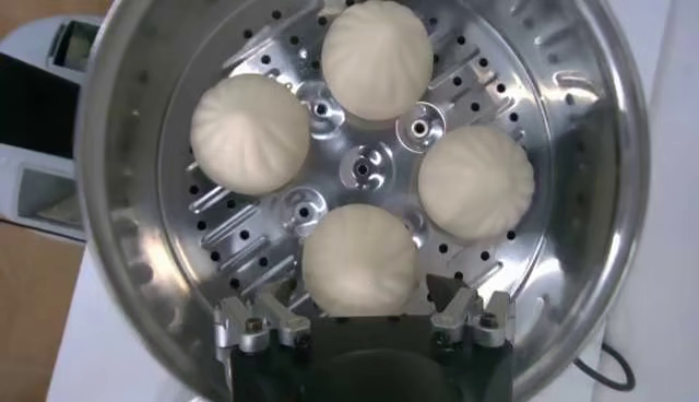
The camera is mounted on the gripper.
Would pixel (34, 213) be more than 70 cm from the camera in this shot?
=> yep
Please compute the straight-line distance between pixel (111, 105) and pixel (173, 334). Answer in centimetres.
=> Estimated: 12.5 cm.
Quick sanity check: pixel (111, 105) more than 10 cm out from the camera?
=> yep
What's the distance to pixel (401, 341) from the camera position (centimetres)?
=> Estimated at 15.1 cm.
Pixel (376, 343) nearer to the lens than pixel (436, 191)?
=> yep
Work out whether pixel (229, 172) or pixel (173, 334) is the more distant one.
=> pixel (229, 172)
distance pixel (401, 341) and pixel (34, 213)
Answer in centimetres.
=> Somewhere around 110.5 cm.
